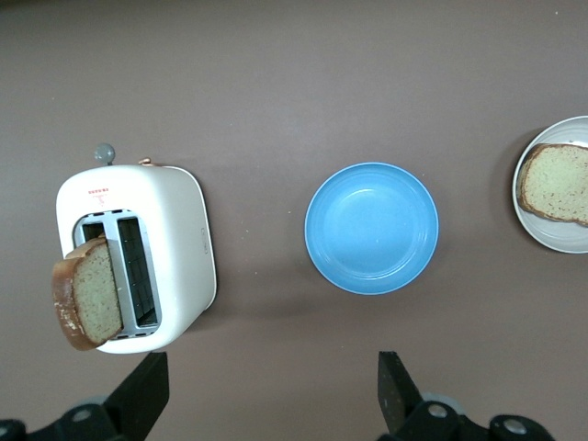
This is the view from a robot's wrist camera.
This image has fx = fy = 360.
Would the toaster @ (148,207) mostly fit inside a crop of the image's left half?
Answer: Yes
Is it false that the toaster @ (148,207) sits right of the photo's centre?
Answer: Yes
A scan reads the image's pixels row by row starting from the bottom. Which does it reach first, the bread slice @ (84,288) or the toaster @ (148,207)?
Answer: The bread slice
After setting the jaws for the blue plate @ (372,220) and then reaching for the bread slice @ (84,288), is the jaw gap too wide or too narrow?
Answer: Too wide
